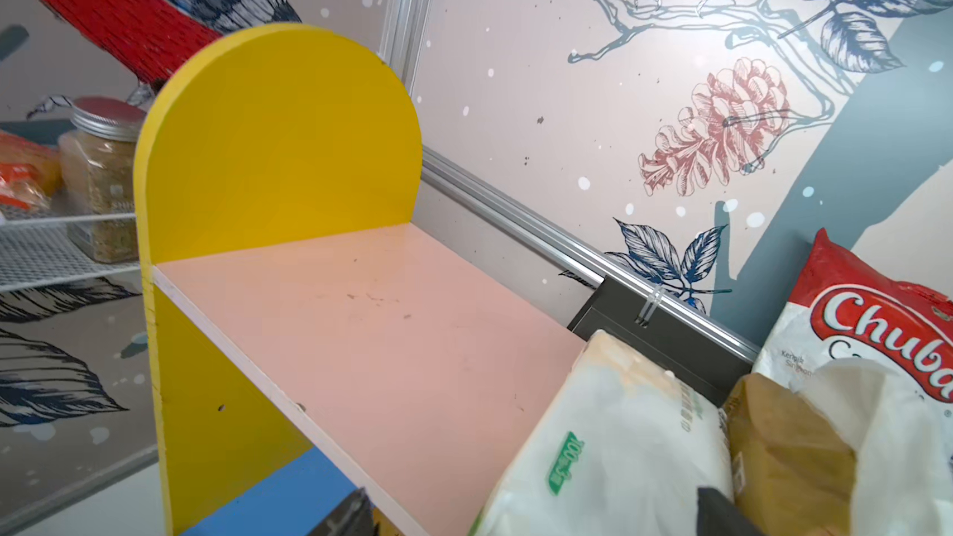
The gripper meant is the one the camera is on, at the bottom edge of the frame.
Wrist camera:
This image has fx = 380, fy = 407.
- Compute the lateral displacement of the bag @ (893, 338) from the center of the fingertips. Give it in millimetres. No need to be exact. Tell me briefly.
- Roughly 331 millimeters right for the bag @ (893, 338).
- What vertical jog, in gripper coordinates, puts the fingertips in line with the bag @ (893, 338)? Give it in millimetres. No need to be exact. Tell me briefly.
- Move the gripper 101 millimeters down.
